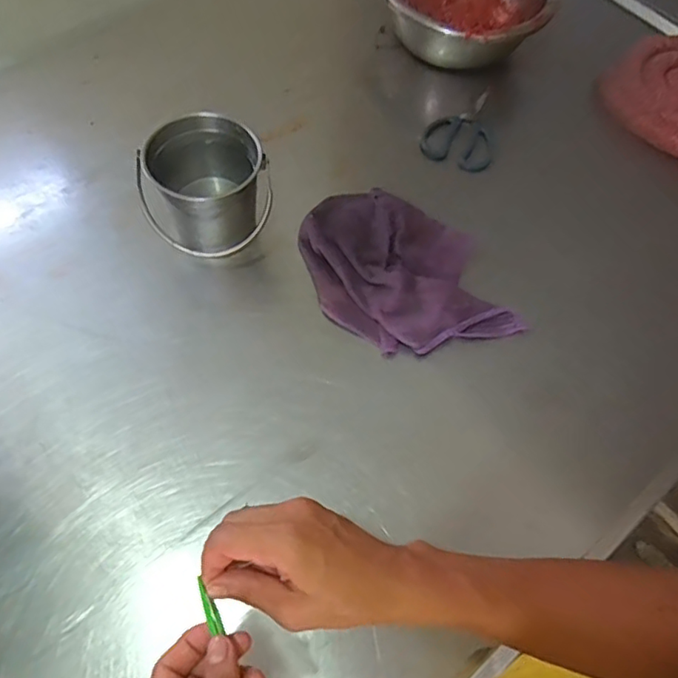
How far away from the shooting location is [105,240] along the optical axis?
0.756m

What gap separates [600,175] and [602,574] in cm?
111.8

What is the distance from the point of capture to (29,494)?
595 millimetres

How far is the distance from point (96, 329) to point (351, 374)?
12.40 inches

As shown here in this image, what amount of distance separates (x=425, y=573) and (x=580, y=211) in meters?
1.251

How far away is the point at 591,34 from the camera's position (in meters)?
1.028

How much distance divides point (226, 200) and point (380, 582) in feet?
1.582

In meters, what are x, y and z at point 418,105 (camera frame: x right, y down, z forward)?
(0.145, -0.426, 1.030)

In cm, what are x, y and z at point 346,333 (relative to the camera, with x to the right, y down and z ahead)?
(0.9, -0.7, 70.5)

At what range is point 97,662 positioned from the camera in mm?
531

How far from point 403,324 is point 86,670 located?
0.485m

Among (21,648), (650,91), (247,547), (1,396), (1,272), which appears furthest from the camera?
(650,91)

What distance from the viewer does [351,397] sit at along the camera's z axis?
0.675 meters

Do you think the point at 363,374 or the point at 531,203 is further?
the point at 531,203

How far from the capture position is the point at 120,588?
0.560 meters

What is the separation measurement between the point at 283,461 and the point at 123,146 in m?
0.530

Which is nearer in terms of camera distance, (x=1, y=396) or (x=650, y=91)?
(x=1, y=396)

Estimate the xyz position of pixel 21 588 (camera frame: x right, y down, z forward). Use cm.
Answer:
(-31.2, 24.6, 55.5)

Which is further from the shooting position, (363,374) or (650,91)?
(650,91)

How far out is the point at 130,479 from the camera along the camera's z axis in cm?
60.4

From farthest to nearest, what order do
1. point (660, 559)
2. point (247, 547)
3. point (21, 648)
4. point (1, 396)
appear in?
point (660, 559), point (1, 396), point (21, 648), point (247, 547)

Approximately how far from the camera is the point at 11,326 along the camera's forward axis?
2.227ft

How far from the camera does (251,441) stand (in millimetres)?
633
